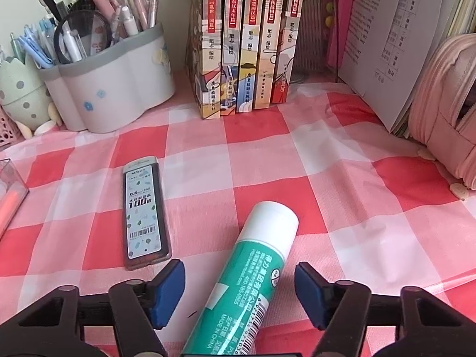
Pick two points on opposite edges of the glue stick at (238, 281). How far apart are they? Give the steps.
Physical span ~ 2.5 cm
Edges: (221, 273), (271, 297)
Span in the image = sqrt((271 - 221)**2 + (297 - 273)**2) = 55 px
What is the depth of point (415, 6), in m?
0.19
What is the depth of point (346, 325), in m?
0.07
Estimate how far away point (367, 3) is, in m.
0.25
